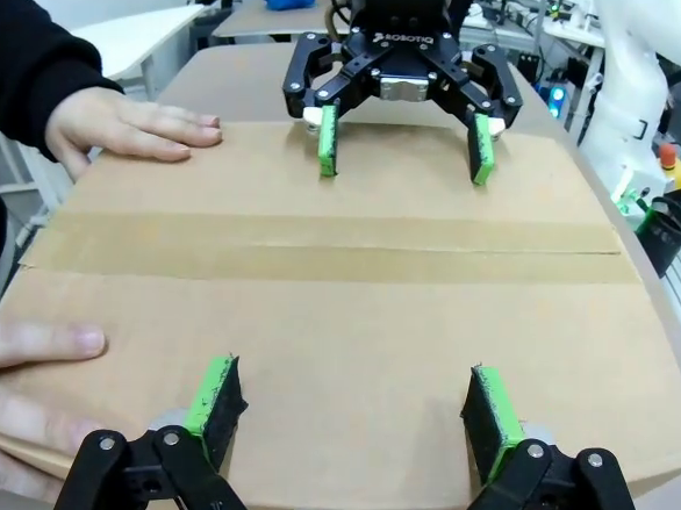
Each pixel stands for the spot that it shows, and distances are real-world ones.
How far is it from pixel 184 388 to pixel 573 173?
26.5cm

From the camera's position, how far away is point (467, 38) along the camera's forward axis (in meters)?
1.395

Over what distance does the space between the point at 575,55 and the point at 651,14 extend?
4.462 ft

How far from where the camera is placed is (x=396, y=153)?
26.2 cm

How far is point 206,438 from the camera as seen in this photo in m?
0.101

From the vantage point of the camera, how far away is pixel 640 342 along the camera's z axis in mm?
159

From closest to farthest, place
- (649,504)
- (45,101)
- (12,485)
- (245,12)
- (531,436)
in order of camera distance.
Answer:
(531,436)
(12,485)
(649,504)
(45,101)
(245,12)

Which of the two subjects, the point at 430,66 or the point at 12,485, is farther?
the point at 430,66

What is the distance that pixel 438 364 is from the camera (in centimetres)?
15.6

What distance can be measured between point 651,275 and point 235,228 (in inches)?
15.03

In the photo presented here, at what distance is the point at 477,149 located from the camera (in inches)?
9.41

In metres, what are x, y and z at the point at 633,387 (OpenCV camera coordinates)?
(0.126, 0.055, 0.143)

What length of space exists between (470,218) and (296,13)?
1564 millimetres

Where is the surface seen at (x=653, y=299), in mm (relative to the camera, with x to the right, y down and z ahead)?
(292, 38, 315)

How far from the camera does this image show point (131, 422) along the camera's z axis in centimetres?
13.3

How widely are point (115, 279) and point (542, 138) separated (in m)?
0.297

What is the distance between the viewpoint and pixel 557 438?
13.1 cm

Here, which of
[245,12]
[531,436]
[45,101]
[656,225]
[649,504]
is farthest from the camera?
[245,12]

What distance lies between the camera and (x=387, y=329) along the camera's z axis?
0.550ft

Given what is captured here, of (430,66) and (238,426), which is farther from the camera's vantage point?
(430,66)

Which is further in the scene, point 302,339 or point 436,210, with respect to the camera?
point 436,210

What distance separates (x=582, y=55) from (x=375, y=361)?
187.9cm

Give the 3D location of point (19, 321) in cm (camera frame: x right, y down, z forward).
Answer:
(-15.9, 3.1, 16.4)
